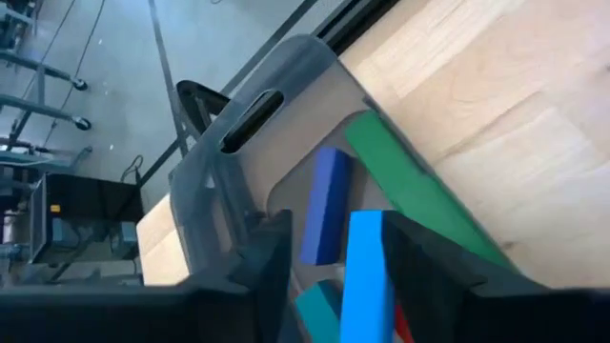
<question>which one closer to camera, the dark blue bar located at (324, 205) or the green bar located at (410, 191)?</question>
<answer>The green bar, it seems.</answer>
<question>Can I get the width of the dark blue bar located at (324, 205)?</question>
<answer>I'd put it at 1.0in.</answer>
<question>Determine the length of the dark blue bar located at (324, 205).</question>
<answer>Best guess, 3.0in.</answer>
